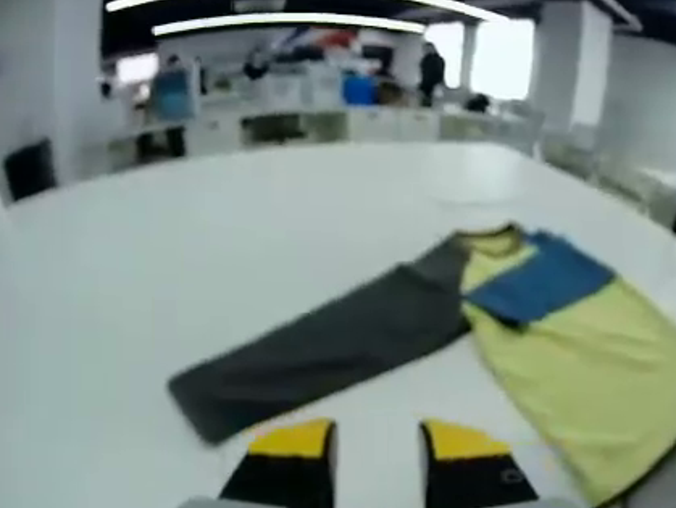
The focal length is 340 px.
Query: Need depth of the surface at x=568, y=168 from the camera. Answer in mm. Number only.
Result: 3013
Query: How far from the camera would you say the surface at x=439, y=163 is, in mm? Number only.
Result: 989
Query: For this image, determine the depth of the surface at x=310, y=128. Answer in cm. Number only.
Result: 335.5
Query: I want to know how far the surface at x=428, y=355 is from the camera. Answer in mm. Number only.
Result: 327
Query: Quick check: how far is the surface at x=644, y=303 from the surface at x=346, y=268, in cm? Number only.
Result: 47.6
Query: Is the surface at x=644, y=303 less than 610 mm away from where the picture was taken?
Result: yes
